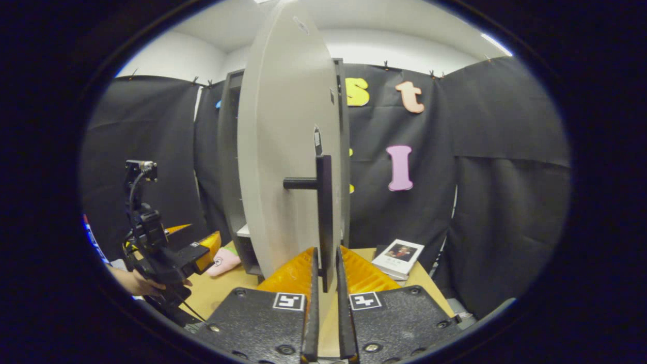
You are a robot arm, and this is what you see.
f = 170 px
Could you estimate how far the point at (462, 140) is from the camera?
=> 755 mm.
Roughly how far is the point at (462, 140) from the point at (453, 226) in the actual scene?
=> 655 mm.
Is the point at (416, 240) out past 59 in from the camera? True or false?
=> False.
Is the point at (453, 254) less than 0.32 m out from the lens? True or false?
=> False.
